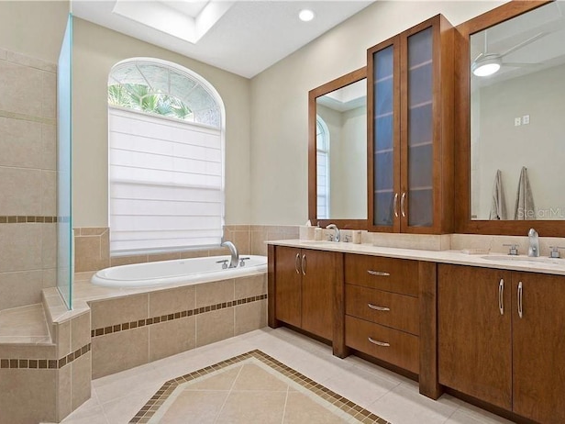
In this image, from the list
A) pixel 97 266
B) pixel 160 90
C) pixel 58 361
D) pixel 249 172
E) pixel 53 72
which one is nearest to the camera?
pixel 58 361

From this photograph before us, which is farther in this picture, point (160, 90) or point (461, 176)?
point (160, 90)

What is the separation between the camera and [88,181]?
297 centimetres

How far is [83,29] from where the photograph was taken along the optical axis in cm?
294

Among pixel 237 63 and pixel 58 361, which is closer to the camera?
pixel 58 361

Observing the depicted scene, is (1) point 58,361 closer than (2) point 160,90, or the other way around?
(1) point 58,361

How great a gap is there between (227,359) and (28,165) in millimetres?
2103

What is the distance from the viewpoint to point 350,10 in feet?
9.30

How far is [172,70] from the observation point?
3615mm

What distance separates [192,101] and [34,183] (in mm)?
1949

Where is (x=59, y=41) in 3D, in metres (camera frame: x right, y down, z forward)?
(-1.88, -1.43, 2.61)

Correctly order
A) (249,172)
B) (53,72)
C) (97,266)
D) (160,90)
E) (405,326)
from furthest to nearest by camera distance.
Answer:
(249,172)
(160,90)
(97,266)
(53,72)
(405,326)

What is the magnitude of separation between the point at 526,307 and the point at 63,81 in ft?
9.59

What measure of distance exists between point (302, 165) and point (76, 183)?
7.26 feet

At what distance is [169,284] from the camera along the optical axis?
7.60 ft

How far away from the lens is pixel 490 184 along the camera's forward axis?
2.04 meters

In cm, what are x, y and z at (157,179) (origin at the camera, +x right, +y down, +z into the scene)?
(-138, -36, 344)

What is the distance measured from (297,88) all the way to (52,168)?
8.09ft

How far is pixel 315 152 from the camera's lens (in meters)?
3.24

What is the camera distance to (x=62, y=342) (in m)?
1.59

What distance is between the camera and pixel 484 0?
206cm

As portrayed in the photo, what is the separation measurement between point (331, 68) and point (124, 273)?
9.34 feet

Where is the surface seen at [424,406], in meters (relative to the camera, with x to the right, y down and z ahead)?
(0.76, 1.03, 1.68)
